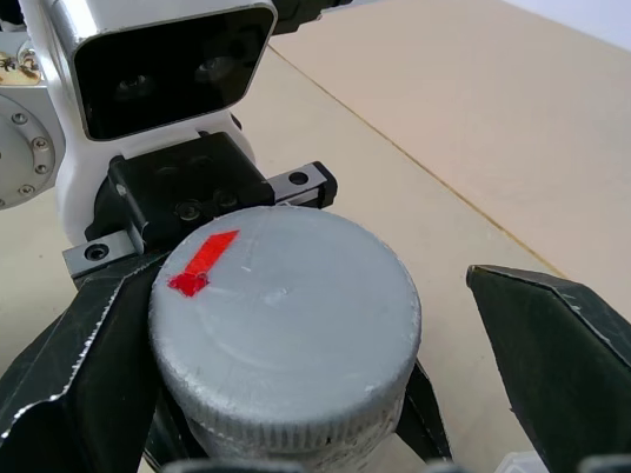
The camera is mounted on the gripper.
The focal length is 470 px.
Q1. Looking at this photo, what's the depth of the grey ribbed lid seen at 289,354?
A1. I'd estimate 7.6 cm.

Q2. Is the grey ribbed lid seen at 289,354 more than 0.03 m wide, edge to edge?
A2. yes

